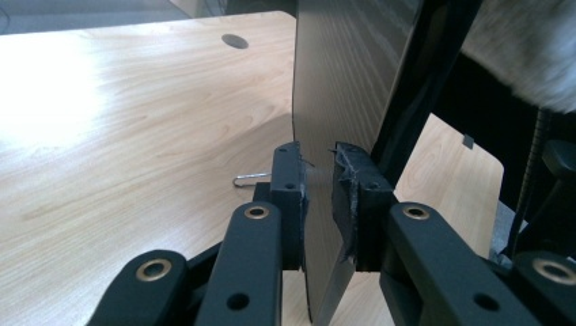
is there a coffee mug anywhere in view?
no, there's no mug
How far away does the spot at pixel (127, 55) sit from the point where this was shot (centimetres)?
39.8
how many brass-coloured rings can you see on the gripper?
four
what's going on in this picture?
a black two-fingered gripper is positioned around the edge of an upright dark grey panel, with a light wood surface and a thin bent metal wire behind it.
